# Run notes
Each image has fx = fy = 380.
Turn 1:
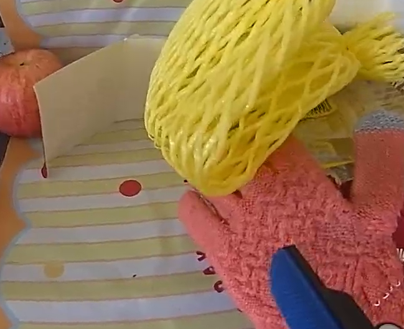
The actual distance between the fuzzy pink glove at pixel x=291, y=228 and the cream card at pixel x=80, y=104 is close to 0.169m.
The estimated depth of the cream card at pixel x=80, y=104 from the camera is 0.258m.
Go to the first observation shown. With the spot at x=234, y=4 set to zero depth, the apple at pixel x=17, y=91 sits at 0.095m.
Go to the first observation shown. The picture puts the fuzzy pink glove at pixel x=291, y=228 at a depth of 0.170m.
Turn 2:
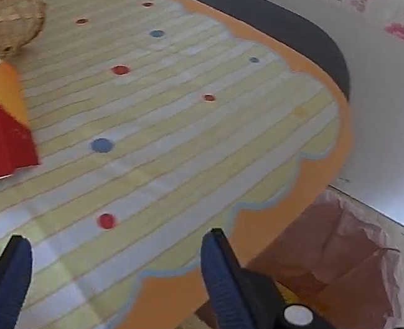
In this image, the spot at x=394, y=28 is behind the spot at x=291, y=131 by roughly 0.319m.
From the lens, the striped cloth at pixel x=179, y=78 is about 0.319m away.
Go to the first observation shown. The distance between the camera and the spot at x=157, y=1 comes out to 0.278m.
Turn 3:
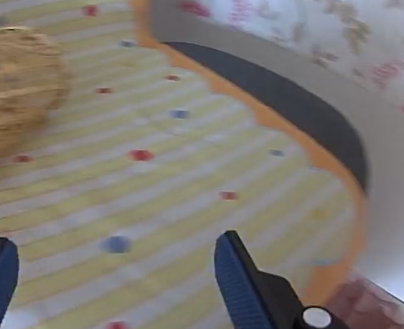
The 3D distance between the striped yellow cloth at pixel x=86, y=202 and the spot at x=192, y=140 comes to 0.122m.
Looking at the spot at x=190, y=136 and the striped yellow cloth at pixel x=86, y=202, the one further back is the spot at x=190, y=136.
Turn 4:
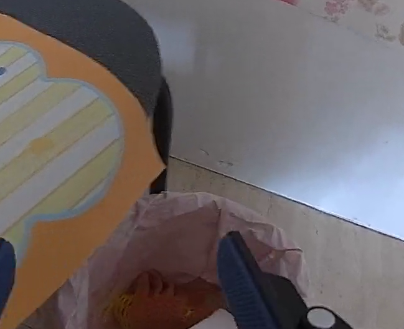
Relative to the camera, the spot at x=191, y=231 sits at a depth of 0.458m.
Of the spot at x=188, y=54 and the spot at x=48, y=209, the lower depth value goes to the spot at x=48, y=209.
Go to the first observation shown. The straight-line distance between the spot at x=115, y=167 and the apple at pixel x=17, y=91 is 0.092m.
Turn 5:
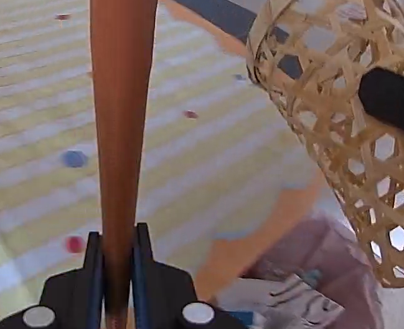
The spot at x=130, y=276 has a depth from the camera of 0.105m.
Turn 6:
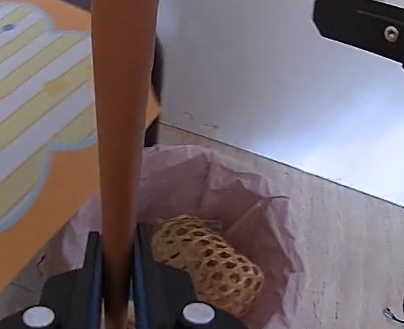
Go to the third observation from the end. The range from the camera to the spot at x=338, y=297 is 0.733m.
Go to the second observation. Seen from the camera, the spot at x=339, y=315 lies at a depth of 0.447m.
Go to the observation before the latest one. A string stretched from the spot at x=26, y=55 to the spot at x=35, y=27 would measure 0.058m.
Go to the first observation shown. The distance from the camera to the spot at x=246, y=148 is 0.156m.
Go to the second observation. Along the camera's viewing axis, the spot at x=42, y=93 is 0.277m out.
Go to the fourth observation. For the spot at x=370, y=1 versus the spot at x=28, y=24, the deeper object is the spot at x=370, y=1.
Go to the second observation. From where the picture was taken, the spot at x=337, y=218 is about 0.522m away.
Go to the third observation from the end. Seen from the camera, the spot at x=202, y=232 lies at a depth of 0.461m.
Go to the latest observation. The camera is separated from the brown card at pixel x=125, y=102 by 0.066m.
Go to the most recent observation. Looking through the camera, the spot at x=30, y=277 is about 0.568m away.
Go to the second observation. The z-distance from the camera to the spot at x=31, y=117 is 0.252m.
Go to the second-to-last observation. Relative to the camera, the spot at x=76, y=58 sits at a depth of 0.307m.
